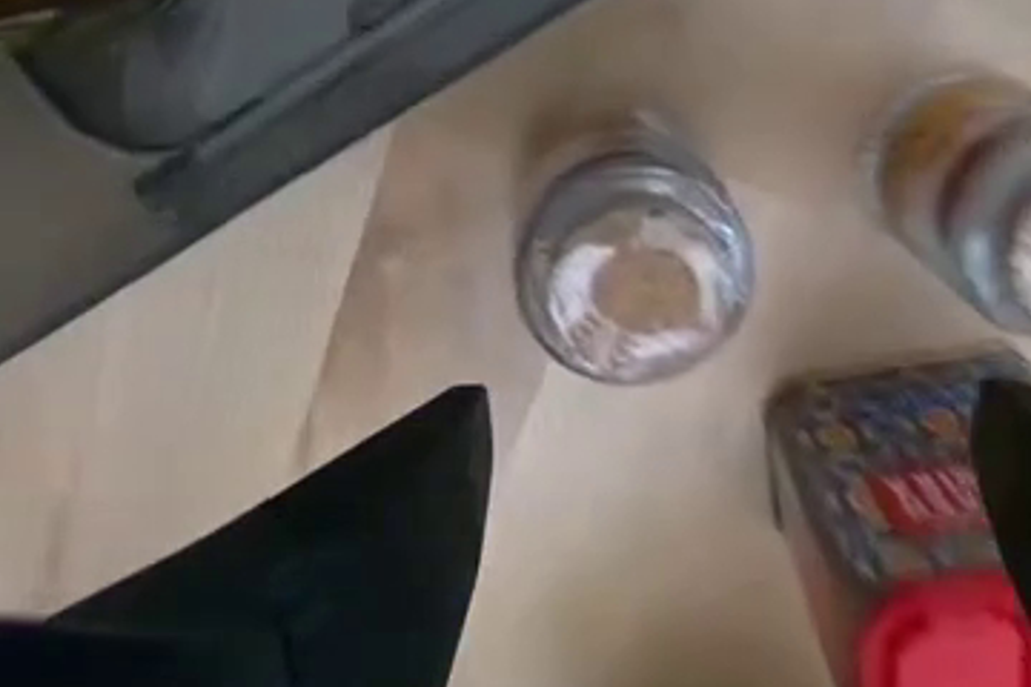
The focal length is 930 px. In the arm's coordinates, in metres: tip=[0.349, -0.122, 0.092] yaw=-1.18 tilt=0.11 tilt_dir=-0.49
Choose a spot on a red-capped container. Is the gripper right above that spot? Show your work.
Red-capped container: at (923, 593)
Spot straight below the gripper: (677, 330)
Error right in the image ≈ 0.040 m
Error up in the image ≈ -0.042 m
Image right, in the arm's axes = (cos(yaw), sin(yaw)) = (cos(-1.18), sin(-1.18)) = (0.381, -0.925)
Image up, in the arm's axes = (-sin(yaw), cos(yaw)) = (0.925, 0.381)
Move = error right × image right + error up × image up = 0.040 × (0.381, -0.925) + (-0.042) × (0.925, 0.381) = (-0.024, -0.053) m
New position = tip + move = (0.349, -0.122) + (-0.024, -0.053) = (0.325, -0.175) m
Length of the move = √((-0.024)² + (-0.053)²) = 0.058 m
Lined up (within 0.02 m)? 0.058 ≥ 0.02, so no
